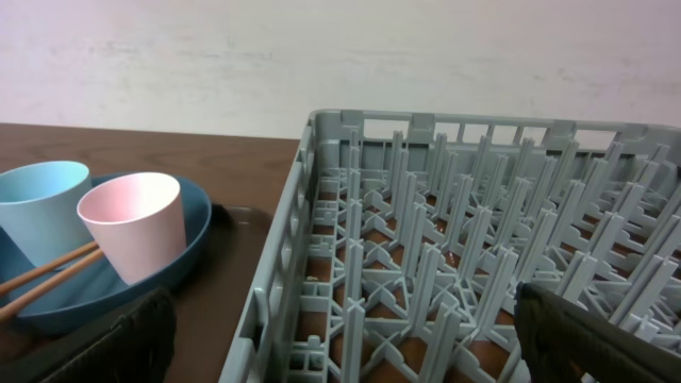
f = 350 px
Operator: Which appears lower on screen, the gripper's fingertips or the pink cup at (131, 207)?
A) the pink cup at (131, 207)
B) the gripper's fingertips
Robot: B
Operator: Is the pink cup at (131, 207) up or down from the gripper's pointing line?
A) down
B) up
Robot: A
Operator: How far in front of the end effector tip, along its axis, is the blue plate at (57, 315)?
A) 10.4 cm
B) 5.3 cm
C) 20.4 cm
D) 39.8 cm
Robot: A
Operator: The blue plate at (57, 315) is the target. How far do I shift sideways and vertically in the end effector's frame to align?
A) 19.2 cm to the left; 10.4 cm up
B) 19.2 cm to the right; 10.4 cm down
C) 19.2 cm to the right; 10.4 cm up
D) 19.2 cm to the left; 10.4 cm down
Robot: D
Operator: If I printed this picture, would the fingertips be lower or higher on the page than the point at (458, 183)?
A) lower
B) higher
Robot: A
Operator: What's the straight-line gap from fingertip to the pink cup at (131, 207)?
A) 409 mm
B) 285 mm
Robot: B
